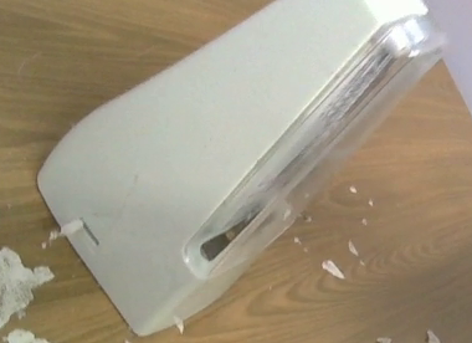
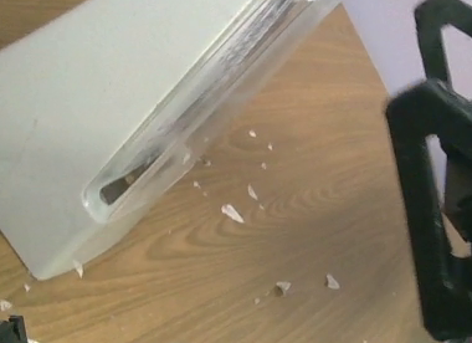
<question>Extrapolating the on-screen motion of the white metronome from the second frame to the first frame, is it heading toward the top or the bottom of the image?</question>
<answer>the bottom</answer>
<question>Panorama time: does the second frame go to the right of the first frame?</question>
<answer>yes</answer>
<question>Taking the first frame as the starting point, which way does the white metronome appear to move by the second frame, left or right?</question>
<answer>left</answer>
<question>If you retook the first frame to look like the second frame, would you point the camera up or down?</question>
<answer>down</answer>
